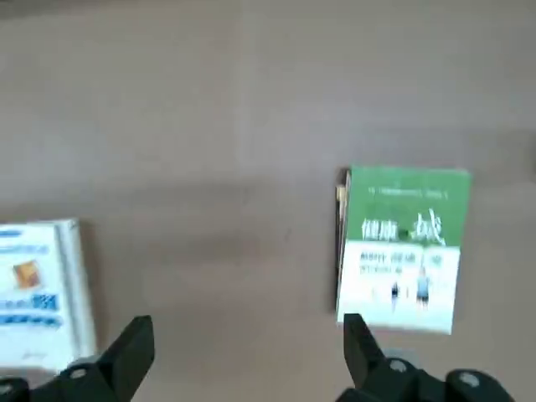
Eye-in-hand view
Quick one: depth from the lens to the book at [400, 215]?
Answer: Roughly 18.6 inches.
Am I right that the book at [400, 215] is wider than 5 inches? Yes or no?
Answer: Yes
